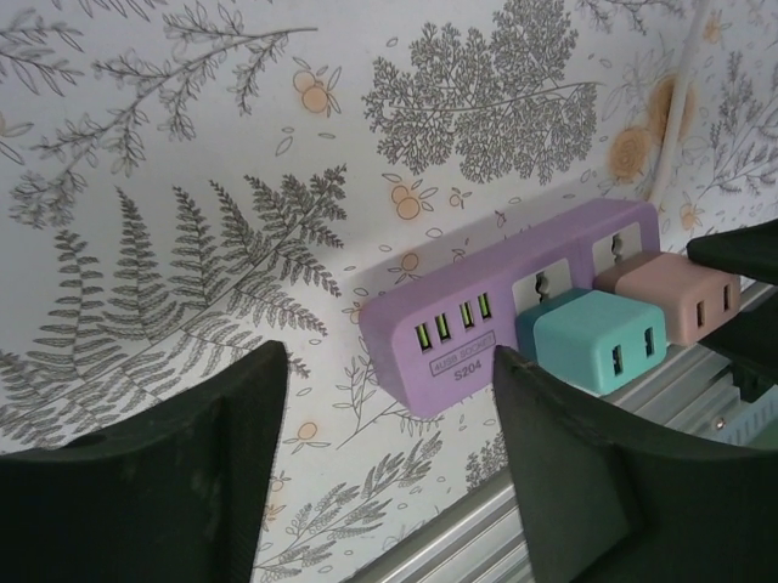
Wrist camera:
**Would the teal plug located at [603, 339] be left of centre in a horizontally flipped copy of this image?
(1) no
(2) yes**
(2)

**Tapping the teal plug on its left side as the camera sees it: will that move the teal plug away from the purple power strip?
(1) no
(2) yes**
(2)

